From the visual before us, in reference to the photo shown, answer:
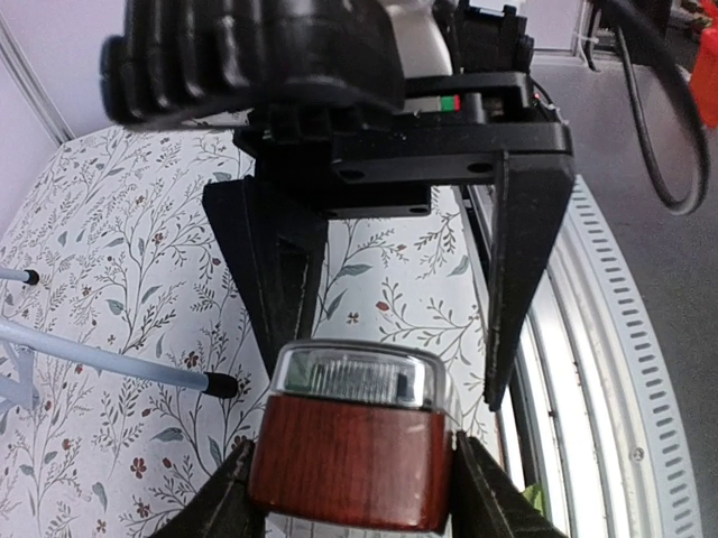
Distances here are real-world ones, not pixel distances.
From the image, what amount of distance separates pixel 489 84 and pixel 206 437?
0.289 m

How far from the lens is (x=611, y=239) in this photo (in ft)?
1.026

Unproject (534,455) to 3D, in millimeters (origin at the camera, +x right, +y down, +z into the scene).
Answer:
(126, 135, 227)

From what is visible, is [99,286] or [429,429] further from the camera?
[99,286]

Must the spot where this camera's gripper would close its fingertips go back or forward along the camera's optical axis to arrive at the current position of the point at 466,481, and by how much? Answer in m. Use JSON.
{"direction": "back", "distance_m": 0.018}

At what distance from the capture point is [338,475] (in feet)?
0.207

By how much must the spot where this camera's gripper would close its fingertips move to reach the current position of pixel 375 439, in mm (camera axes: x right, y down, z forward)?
(3, -19, -27)

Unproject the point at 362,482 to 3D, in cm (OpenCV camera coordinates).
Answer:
(0.1, 4.0, 6.2)

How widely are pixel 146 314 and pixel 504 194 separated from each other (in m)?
0.345

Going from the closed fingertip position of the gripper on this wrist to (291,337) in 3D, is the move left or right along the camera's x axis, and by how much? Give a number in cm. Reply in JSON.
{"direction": "left", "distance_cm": 2.5}

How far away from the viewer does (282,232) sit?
14.0 cm

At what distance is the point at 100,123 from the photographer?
2.046 ft

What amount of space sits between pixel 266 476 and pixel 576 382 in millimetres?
260

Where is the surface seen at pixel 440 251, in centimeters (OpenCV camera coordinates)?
(7.4, -1.1, 33.0)

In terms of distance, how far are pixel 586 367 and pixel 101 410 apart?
1.347ft

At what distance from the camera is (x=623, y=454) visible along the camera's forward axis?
0.676 feet

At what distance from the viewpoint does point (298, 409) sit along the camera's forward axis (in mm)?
72

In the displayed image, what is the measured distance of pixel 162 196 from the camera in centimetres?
43.0

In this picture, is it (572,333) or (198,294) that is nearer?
(572,333)

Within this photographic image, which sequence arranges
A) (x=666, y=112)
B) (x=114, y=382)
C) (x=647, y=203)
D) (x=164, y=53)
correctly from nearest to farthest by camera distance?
(x=164, y=53) < (x=114, y=382) < (x=647, y=203) < (x=666, y=112)

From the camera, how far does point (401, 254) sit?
0.334m

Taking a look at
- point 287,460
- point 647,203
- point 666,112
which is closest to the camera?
point 287,460

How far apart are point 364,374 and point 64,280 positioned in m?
0.466

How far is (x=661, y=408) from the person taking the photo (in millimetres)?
217

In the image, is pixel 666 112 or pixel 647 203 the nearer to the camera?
pixel 647 203

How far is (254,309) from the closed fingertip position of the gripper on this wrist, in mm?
60

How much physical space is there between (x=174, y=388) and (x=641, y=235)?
1.505ft
